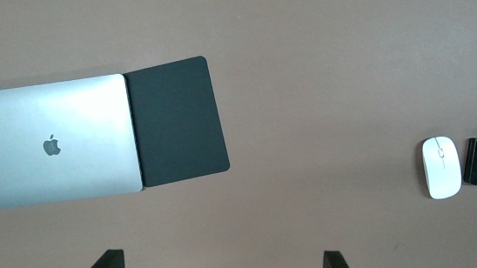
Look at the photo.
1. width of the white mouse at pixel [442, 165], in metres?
0.060 m
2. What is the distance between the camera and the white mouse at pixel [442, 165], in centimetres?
58.4 cm
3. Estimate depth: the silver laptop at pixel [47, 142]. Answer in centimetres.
59.6 cm
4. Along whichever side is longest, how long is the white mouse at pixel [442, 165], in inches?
4.3 in
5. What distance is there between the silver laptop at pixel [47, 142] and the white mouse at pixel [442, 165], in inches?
27.5 in
